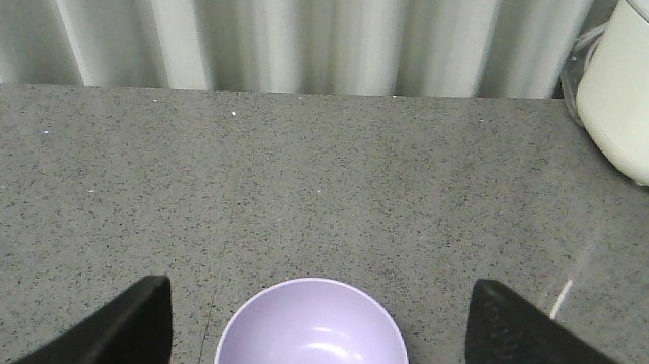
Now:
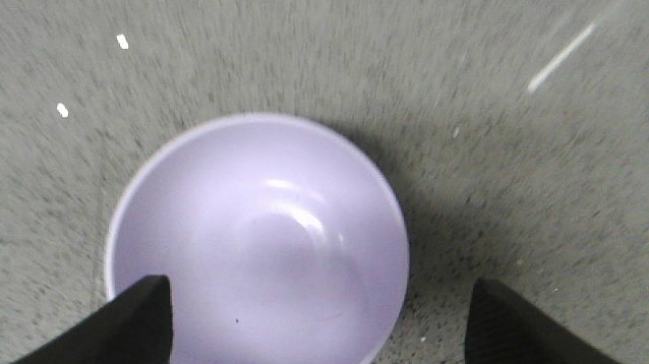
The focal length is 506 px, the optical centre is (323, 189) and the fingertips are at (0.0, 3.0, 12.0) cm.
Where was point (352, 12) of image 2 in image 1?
[373, 238]
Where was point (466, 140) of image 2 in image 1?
[454, 320]
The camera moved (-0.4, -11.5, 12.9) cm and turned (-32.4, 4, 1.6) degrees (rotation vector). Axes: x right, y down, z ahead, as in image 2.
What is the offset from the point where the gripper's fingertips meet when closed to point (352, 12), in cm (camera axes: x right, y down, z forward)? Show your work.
Same point in image 1: (373, 238)
Lens distortion: small
Without the rotation = (373, 238) rotated by (32.4, -4, -1.6) degrees = (337, -68)
Disparity in y = -68 − 12 = -80 px
Pixels from centre = -68 − 189 = -257 px
Depth = (focal length × move down − pixels from centre × move ahead) / disparity = (506 × (-11.5) − (-257) × 12.9) / (-80) = (-5819 − (-3315.3)) / (-80) = -2503.7 / (-80) = 31.3 cm
Right of the camera = (x − centre x) × depth / focal length = (352 − 323) × 31.3 / 506 = 1.8 cm
Down from the camera = (y − centre y) × depth / focal length = (12 − 189) × 31.3 / 506 = -10.9 cm
Offset = (right, down, depth) − fingertips = (1.8, -10.9, 31.3) − (0.0, 3.0, 12.0) = (1.8, -13.9, 19.3) cm
Is that point where the fingertips would close? no
